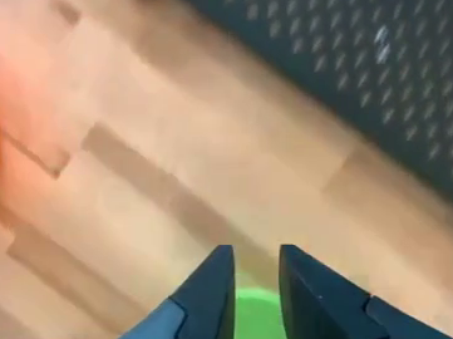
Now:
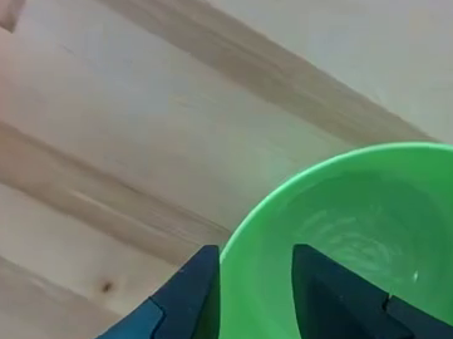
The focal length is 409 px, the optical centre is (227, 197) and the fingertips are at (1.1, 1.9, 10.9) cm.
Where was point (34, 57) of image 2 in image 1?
[66, 195]
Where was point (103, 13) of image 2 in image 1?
[113, 177]
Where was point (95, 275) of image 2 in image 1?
out of view
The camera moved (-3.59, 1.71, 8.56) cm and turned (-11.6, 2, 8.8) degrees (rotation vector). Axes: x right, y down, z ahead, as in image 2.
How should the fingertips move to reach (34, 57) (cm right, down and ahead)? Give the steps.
Same point in image 1: (66, 195)
Lens distortion: small
With the camera's turn undone = (66, 195) rotated by (11.6, -2, -8.8) degrees = (42, 138)
Parallax in y = 138 - 57 = 81 px
Pixels from centre = 138 - 197 = -59 px
Depth = (focal length · move down - pixels from centre · move ahead) / parallax = (409 · 1.71 - (-59) · 8.56) / 81 = (699.39 - (-505.04)) / 81 = 1204.43 / 81 = 14.9 cm
Right of the camera = (x - centre x) · depth / focal length = (34 - 227) · 14.9 / 409 = -7.0 cm
Down from the camera = (y - centre y) · depth / focal length = (57 - 197) · 14.9 / 409 = -5.1 cm
From the fingertips = (right, down, depth) - fingertips = (-7.0, -5.1, 14.9) - (1.1, 1.9, 10.9) = (-8.1, -7.0, 4.0) cm
Would closing now pinch that exact spot? no
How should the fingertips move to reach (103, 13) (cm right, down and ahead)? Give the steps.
Same point in image 1: (113, 177)
Lens distortion: small
With the camera's turn undone = (113, 177) rotated by (11.6, -2, -8.8) degrees = (86, 111)
Parallax in y = 111 - 13 = 98 px
Pixels from centre = 111 - 197 = -86 px
Depth = (focal length · move down - pixels from centre · move ahead) / parallax = (409 · 1.71 - (-86) · 8.56) / 98 = (699.39 - (-736.16)) / 98 = 1435.55 / 98 = 14.6 cm
Right of the camera = (x - centre x) · depth / focal length = (103 - 227) · 14.6 / 409 = -4.4 cm
Down from the camera = (y - centre y) · depth / focal length = (13 - 197) · 14.6 / 409 = -6.6 cm
From the fingertips = (right, down, depth) - fingertips = (-4.4, -6.6, 14.6) - (1.1, 1.9, 10.9) = (-5.5, -8.5, 3.7) cm
Would closing now pinch that exact spot? no
